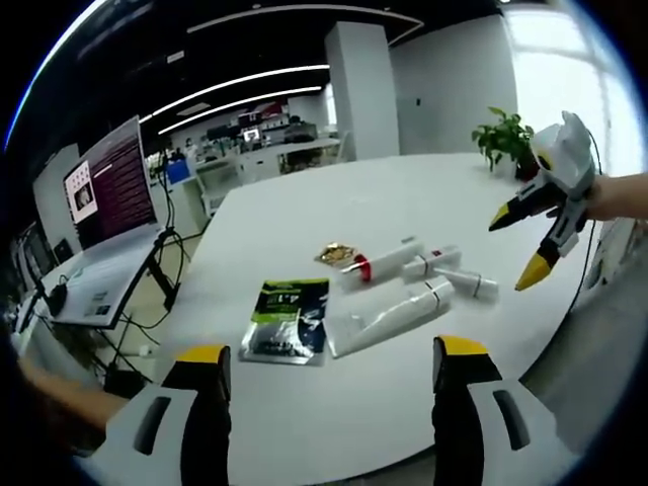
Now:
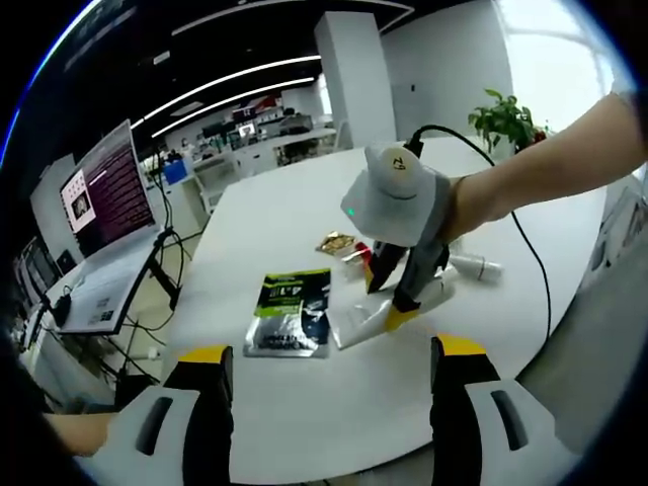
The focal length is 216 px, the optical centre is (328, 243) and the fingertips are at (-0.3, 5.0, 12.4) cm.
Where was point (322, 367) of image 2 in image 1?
[318, 374]
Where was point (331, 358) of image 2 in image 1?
[326, 367]
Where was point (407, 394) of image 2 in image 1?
[406, 401]
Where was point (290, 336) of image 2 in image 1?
[286, 343]
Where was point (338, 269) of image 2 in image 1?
[336, 280]
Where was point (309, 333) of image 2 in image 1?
[305, 341]
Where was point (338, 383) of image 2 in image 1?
[335, 390]
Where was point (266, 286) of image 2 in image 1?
[264, 292]
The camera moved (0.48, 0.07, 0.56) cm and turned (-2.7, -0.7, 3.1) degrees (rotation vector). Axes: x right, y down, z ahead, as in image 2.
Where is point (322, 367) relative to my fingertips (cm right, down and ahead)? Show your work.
Same point in image 1: (318, 374)
Lens distortion: too large to triangulate
Depth ≈ 22.5 cm
Right of the camera ≈ -0.8 cm
Down from the camera ≈ 14.6 cm
Offset = (right, down, depth) − fingertips = (-0.8, 14.6, 22.5) − (-0.3, 5.0, 12.4) = (-0.5, 9.6, 10.1) cm
Between the fingers? no
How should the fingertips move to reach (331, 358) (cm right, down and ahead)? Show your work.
Same point in image 1: (326, 367)
Lens distortion: too large to triangulate
Depth ≈ 23.2 cm
Right of the camera ≈ 0.3 cm
Down from the camera ≈ 13.9 cm
Offset = (right, down, depth) − fingertips = (0.3, 13.9, 23.2) − (-0.3, 5.0, 12.4) = (0.6, 8.9, 10.8) cm
Between the fingers? no
